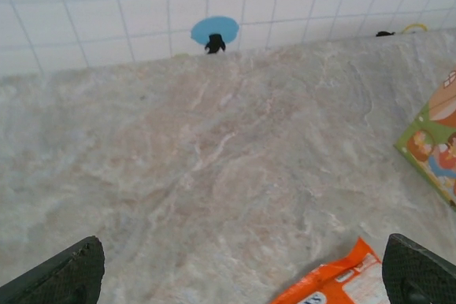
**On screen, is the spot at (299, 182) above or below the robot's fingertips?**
Above.

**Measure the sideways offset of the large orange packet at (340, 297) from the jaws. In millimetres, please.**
Right: 98 mm.

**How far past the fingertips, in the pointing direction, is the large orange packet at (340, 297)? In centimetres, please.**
About 13.0 cm.

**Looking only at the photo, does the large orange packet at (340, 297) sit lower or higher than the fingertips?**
Lower.

